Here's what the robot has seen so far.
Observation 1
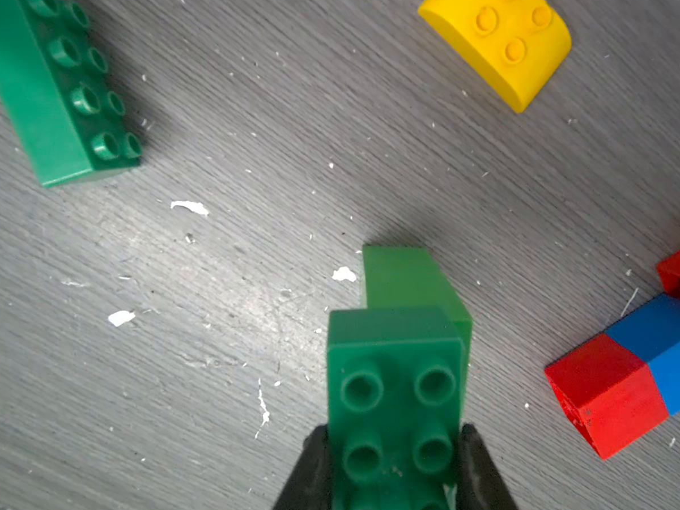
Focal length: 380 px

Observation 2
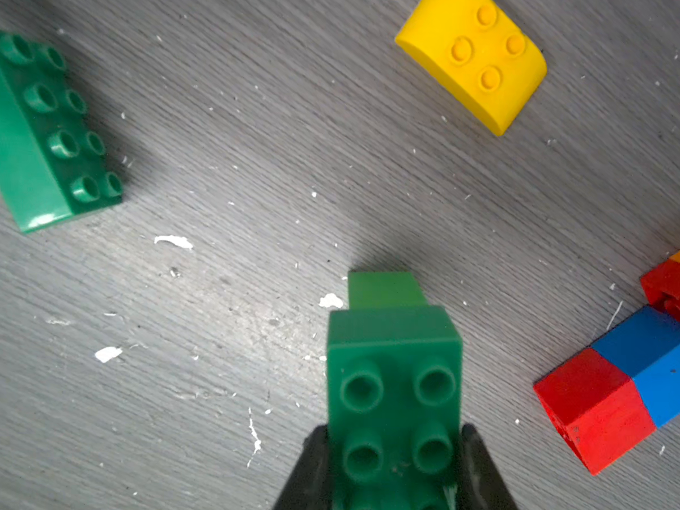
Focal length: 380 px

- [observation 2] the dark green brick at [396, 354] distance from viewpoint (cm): 8.0
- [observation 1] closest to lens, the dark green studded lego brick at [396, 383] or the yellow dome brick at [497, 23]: dark green studded lego brick
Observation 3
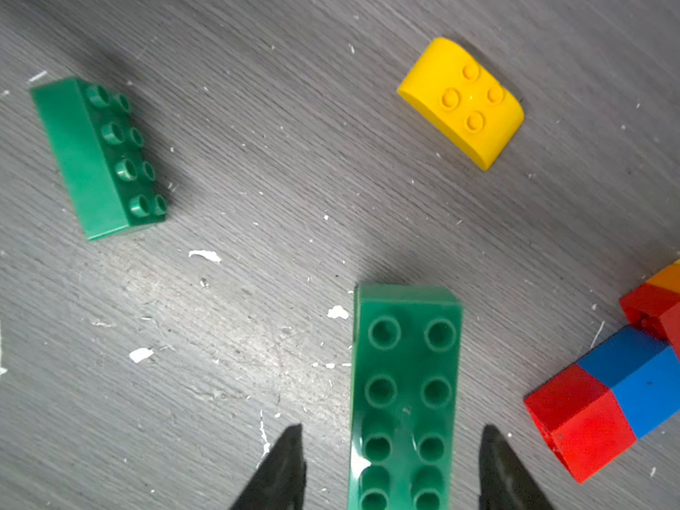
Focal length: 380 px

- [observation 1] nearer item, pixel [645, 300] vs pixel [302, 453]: pixel [302, 453]
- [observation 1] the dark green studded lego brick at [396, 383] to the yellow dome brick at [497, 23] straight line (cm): 13.2
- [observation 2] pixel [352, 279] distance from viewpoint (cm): 17.5
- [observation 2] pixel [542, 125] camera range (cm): 16.4
